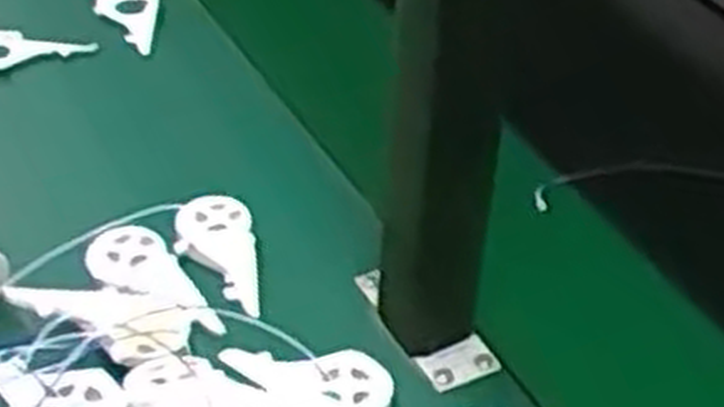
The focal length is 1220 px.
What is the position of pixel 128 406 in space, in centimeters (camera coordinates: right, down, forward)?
(-11.6, 10.1, 61.9)

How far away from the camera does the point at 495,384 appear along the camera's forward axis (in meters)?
0.66

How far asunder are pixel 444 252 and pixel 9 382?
23.2 cm

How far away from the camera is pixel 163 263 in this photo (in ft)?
2.35

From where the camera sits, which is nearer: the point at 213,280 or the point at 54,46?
the point at 213,280

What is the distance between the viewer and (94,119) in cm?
85.7

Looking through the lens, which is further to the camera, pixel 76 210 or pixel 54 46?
pixel 54 46

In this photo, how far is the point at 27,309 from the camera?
660 mm

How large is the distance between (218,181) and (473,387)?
24.9 cm

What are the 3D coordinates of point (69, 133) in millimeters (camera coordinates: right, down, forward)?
(-200, -48, 851)

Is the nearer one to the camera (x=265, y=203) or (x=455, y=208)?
(x=455, y=208)

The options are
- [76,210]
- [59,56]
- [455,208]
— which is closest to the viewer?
[455,208]

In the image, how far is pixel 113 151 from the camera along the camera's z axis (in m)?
0.83

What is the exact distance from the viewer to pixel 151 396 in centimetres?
62.2

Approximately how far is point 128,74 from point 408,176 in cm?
33.1

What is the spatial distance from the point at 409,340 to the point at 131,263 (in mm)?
165

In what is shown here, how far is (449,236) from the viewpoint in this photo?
658 mm

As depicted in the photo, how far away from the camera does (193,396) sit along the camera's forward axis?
0.62 metres

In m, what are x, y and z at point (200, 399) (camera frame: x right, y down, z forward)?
(-0.080, 0.097, 0.617)

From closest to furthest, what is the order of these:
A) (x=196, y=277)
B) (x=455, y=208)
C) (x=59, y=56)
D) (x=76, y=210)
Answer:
(x=455, y=208)
(x=196, y=277)
(x=76, y=210)
(x=59, y=56)

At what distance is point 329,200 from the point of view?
0.81 meters

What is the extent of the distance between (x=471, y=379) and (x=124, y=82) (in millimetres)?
374

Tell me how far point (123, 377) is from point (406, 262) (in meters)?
0.16
